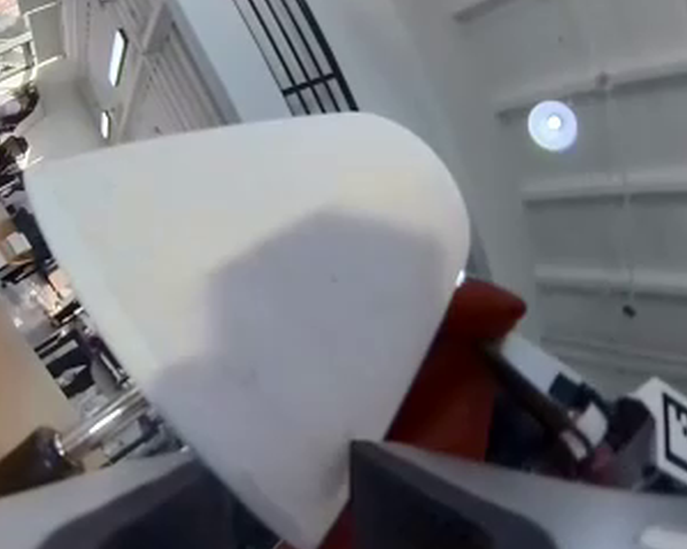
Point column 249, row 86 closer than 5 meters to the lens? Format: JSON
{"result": true}
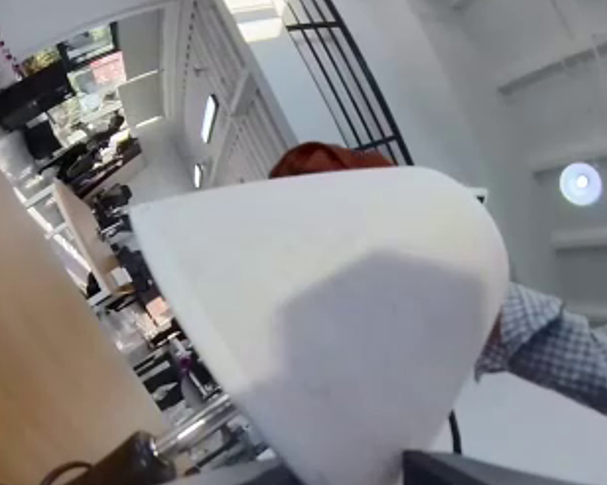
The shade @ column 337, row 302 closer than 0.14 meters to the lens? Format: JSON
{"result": true}
